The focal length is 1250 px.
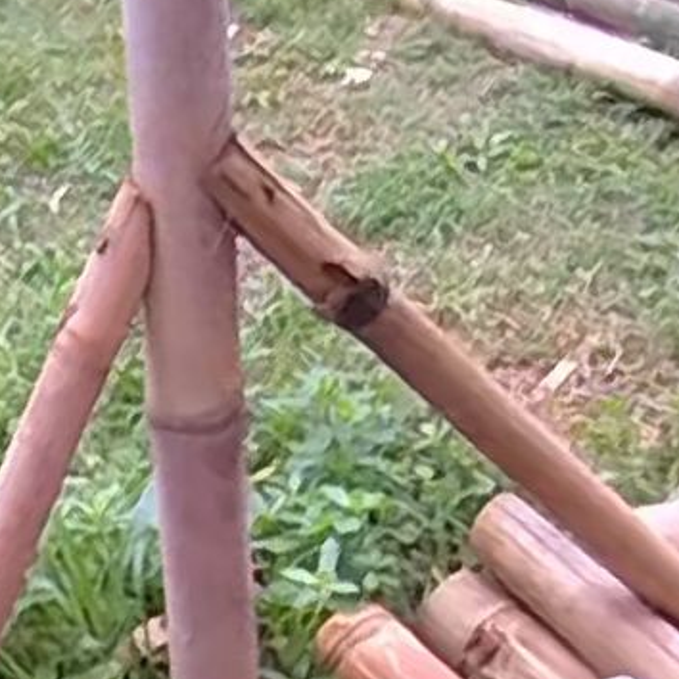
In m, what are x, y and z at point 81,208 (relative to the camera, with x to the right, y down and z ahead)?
(-0.333, -0.170, 1.601)

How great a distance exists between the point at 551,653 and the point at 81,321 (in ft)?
1.473

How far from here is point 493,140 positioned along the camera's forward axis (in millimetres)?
1824

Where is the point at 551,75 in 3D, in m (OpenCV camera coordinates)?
(0.332, -0.414, 1.948)

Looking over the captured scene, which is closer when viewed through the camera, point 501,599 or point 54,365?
point 54,365

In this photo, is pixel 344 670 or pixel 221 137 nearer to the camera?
pixel 221 137

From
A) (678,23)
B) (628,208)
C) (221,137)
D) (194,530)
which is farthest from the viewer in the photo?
(678,23)

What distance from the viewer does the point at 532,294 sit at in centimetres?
143.4

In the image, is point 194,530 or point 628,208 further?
point 628,208

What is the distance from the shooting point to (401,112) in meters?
1.952

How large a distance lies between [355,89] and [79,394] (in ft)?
4.566

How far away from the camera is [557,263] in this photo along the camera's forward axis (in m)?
1.494

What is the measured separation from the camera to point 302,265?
0.707 metres

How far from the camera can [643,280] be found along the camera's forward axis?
4.727 ft

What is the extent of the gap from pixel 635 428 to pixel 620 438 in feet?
0.056

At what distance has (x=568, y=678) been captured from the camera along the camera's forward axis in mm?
927

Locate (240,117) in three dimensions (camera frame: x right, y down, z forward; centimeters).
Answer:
(-15.3, -34.3, 191.5)

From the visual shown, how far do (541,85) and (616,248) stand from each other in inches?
19.98

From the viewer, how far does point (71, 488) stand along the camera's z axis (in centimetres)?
97.5

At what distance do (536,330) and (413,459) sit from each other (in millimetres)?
294

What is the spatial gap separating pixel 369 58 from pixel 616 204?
663 millimetres

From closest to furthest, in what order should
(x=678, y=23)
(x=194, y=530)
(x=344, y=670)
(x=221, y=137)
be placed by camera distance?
1. (x=221, y=137)
2. (x=194, y=530)
3. (x=344, y=670)
4. (x=678, y=23)

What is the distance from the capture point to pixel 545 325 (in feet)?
4.548
